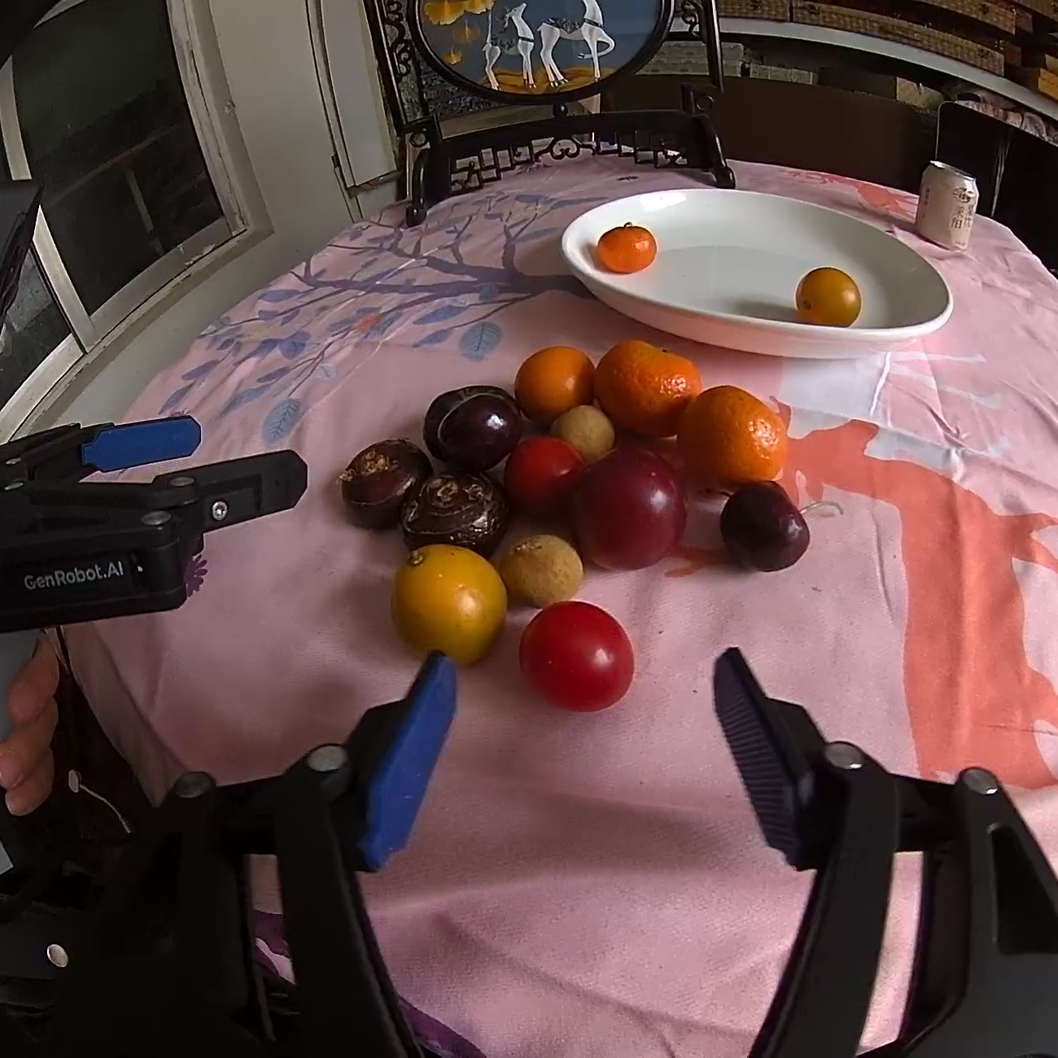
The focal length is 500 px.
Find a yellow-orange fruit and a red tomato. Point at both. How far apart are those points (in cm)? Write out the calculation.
Yellow-orange fruit: pixel (448, 602), depth ≈ 13.4 cm
Red tomato: pixel (576, 655), depth ≈ 12.6 cm
Difference in the image plane ≈ 3.8 cm
Depth difference = 13.4 - 12.6 = 0.8 cm
Total distance = sqrt(difference in the image plane^2 + depth difference^2) = sqrt(3.8^2 + 0.8^2) = 3.9 cm
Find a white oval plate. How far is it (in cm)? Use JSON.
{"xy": [723, 212], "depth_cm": 34.2}
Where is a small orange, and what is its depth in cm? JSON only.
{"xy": [827, 296], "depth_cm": 21.8}
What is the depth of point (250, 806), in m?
0.062
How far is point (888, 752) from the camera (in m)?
0.118
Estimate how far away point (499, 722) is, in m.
0.140
